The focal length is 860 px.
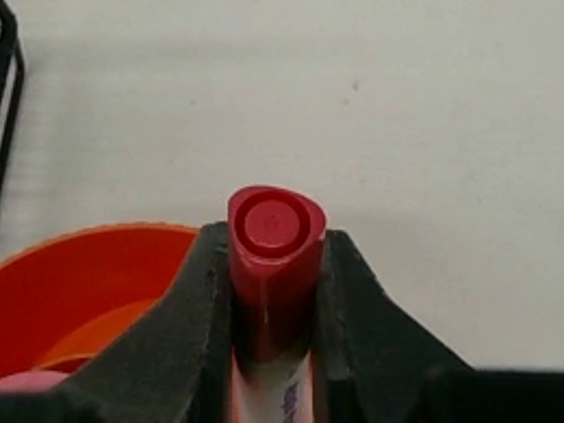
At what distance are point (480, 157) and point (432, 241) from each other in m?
0.042

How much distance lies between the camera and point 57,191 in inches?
14.25

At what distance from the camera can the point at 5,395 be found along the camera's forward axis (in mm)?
37

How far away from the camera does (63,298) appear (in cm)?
28.0

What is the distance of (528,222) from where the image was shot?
336 millimetres

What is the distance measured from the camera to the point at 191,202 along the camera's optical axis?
0.353m

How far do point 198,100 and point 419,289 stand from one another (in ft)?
0.409

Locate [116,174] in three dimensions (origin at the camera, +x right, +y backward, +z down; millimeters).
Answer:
(-70, -362, -16)

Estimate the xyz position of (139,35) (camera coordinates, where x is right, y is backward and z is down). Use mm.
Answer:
(-65, -387, -81)

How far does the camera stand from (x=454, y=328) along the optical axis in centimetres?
32.4

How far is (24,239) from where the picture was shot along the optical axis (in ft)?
1.165

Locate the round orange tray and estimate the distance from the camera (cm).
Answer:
(44, 283), 26.6 cm

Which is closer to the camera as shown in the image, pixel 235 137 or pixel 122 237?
pixel 122 237

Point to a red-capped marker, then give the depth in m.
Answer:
(276, 228), 0.117 m

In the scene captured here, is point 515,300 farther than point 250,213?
Yes

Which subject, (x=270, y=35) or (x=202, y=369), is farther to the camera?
(x=270, y=35)

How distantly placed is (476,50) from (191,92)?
0.411 ft

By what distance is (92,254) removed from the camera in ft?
0.860

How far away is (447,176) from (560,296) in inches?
2.48
